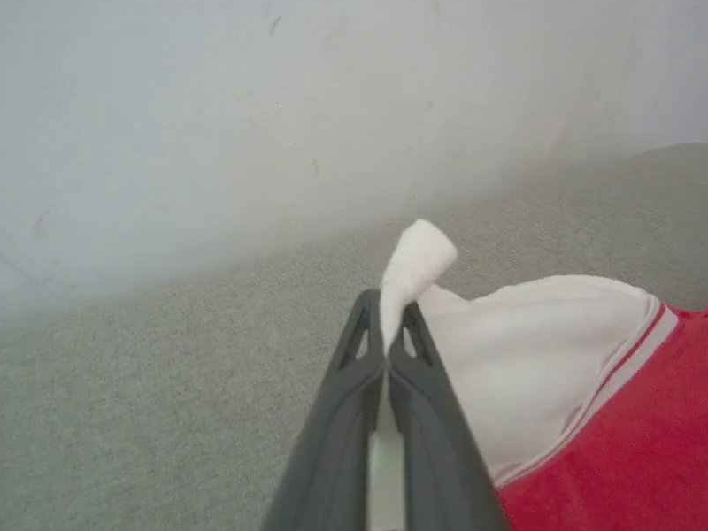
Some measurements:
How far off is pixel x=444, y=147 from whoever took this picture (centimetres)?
44.8 centimetres or so.
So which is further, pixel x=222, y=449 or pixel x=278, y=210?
Pixel x=278, y=210, it's more distant.
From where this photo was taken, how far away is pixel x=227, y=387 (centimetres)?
Around 23.7 centimetres.
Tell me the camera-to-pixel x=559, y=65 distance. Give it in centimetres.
43.2 centimetres, roughly.
